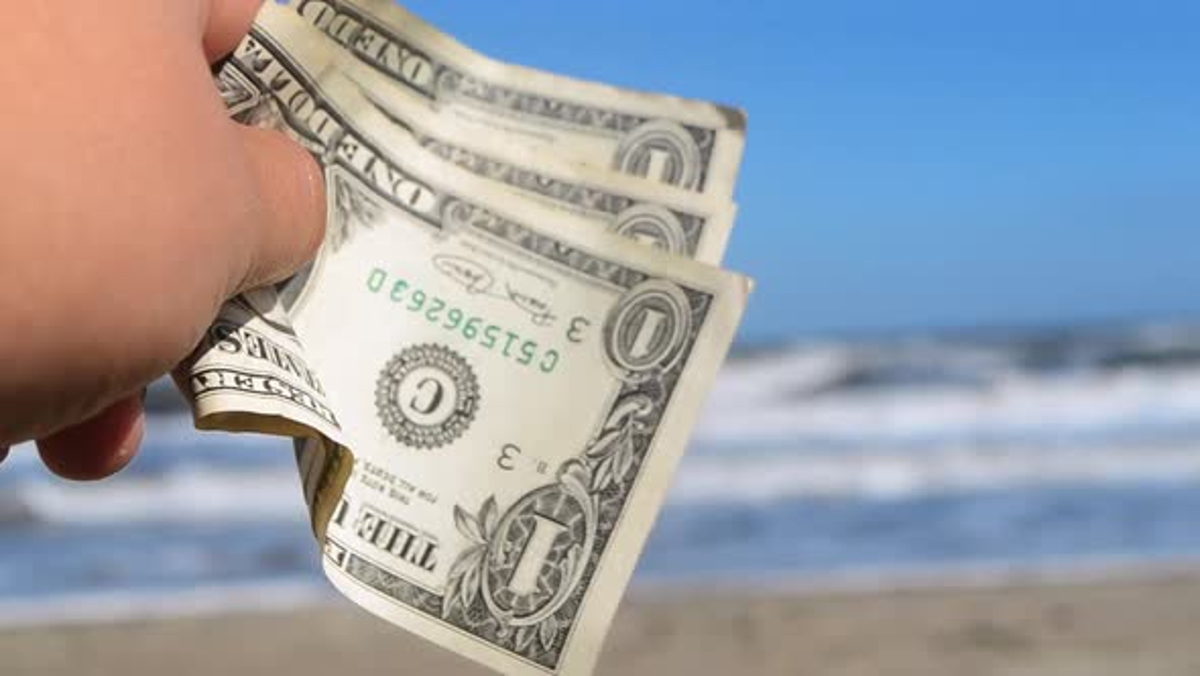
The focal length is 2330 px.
> Depth estimate for the one dollar bill at (499,153), please. Measure in cm.
35.3 cm
> Depth estimate for point (548,444), please. Measure in cm.
34.8 cm
> Depth estimate for point (529,483), please. Measure in cm.
34.7 cm
